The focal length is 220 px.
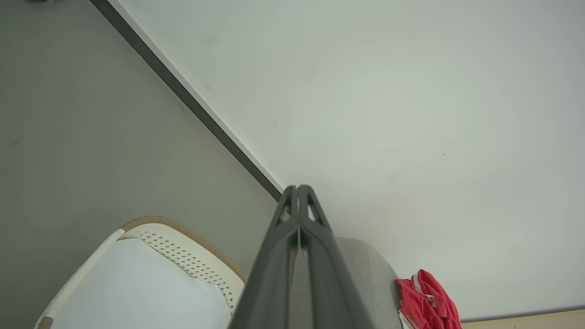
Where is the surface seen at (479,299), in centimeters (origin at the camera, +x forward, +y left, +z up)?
(121.1, -106.1, -71.2)

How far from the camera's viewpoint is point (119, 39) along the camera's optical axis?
0.568 metres

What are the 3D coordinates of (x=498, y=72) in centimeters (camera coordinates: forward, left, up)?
(51.2, -49.6, 24.4)

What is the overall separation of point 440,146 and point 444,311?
44.5 cm

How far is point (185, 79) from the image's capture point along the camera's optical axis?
0.629 m

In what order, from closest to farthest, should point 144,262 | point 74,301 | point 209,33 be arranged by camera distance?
point 74,301 → point 144,262 → point 209,33

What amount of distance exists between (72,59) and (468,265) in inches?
61.94

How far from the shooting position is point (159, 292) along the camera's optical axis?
393 millimetres

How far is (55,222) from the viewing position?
0.355 metres

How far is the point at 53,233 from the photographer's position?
0.349 m

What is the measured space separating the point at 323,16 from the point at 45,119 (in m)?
0.598

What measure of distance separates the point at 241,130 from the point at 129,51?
1.185 feet

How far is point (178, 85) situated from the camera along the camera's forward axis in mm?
642

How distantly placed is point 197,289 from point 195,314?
1.80 inches

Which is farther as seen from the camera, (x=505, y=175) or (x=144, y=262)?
(x=505, y=175)

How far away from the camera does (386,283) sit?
58.0 centimetres

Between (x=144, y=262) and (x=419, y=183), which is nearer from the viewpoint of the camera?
(x=144, y=262)

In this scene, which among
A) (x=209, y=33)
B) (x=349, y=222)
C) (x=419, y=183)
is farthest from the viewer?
(x=349, y=222)

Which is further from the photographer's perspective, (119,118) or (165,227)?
(119,118)

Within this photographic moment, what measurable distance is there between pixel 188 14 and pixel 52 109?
0.361m

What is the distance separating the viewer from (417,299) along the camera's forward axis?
1.785 feet

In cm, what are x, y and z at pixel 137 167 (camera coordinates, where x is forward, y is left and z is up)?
(50.5, 35.4, 1.4)

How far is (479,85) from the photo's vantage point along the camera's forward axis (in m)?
0.538
